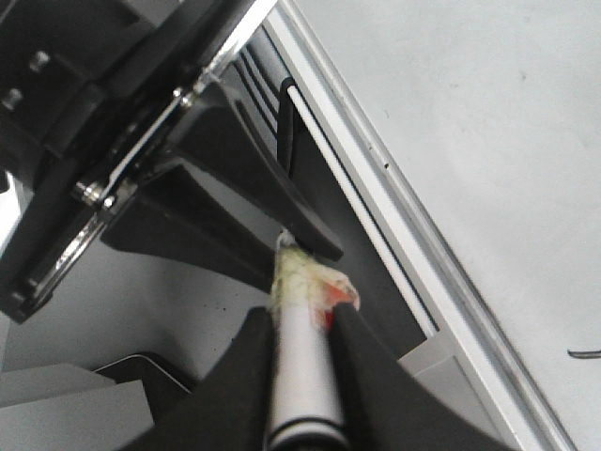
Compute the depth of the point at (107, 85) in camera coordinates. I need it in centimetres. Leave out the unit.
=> 12.2
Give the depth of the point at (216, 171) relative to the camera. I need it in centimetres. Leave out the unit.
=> 14.5
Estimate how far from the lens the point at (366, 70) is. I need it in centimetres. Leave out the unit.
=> 32.7
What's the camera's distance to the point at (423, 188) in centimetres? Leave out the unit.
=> 30.7
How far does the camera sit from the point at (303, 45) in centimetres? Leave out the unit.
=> 42.9
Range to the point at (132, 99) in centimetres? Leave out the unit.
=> 12.5
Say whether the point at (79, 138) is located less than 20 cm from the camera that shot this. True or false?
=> true
